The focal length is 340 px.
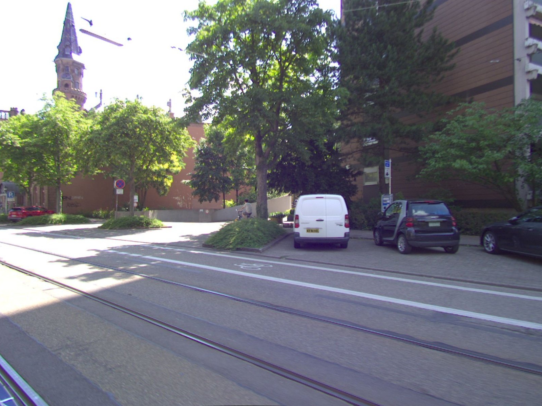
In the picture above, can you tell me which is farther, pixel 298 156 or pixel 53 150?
pixel 53 150

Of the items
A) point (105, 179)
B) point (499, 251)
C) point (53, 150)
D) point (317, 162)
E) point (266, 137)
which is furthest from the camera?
point (105, 179)

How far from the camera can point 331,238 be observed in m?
10.6

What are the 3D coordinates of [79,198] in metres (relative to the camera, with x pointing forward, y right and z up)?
(39.50, -23.23, 0.59)

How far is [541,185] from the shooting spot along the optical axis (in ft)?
43.0

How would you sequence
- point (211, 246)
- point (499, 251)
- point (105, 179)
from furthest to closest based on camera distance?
point (105, 179), point (211, 246), point (499, 251)

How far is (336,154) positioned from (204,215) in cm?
3079

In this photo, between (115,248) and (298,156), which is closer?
(115,248)

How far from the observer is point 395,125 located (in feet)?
56.4

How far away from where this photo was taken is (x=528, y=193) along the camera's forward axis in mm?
15771

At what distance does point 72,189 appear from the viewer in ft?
128

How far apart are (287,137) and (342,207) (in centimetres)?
522

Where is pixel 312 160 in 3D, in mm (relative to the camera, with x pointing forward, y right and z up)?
(17585, 2136, 2138)

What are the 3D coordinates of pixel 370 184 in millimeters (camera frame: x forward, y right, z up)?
(24251, 6946, 1250)

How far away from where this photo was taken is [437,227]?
31.8 ft

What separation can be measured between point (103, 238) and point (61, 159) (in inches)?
804

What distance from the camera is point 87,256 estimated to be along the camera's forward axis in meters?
9.73

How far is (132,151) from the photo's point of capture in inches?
830

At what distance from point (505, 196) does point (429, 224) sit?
9.50m

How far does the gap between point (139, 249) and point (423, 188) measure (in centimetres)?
1643

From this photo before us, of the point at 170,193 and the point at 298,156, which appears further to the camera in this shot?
the point at 170,193

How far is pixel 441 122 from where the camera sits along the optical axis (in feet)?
55.0

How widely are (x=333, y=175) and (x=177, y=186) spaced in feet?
103
